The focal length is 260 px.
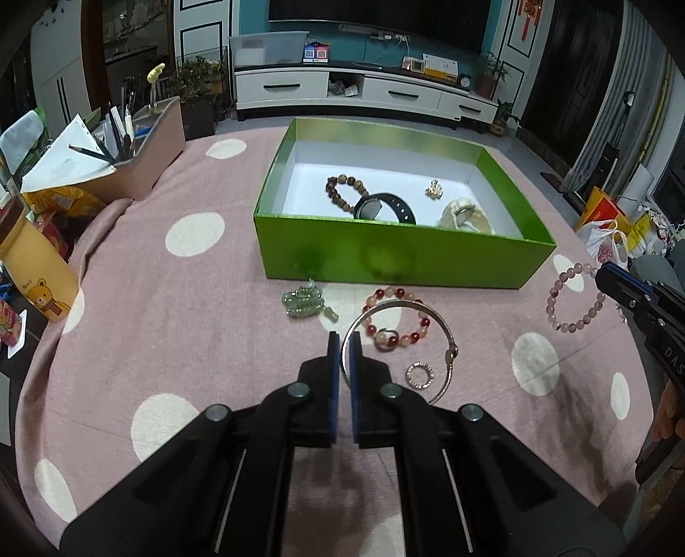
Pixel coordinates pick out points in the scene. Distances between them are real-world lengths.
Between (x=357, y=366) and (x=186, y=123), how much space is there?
5.758 ft

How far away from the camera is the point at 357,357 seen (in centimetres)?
9.9

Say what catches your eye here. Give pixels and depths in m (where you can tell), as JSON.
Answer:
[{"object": "open green box", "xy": [403, 253], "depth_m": 0.203}, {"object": "small sparkling ring", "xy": [420, 375]}, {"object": "small gold charm", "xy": [436, 189], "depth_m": 0.324}, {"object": "brown bead bracelet", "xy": [343, 191]}, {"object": "green bead bracelet", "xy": [306, 302]}, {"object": "silver bangle", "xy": [445, 339]}]

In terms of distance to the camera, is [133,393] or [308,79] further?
[308,79]

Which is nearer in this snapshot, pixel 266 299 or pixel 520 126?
pixel 266 299

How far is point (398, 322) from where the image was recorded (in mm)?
216

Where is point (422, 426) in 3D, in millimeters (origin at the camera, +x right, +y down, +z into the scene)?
(22, 43, 61)

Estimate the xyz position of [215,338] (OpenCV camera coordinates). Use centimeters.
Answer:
(-10.1, 5.4, 18.8)

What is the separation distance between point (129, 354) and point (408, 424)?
227mm

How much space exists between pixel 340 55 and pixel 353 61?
11.3 centimetres

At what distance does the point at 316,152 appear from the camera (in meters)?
0.336

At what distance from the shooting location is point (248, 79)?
49.01 inches

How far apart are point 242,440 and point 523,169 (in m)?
2.264

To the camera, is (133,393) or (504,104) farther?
(504,104)

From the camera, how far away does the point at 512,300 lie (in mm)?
242

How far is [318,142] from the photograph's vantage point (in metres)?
0.323

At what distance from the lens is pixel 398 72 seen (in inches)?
56.19

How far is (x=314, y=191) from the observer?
31.2cm
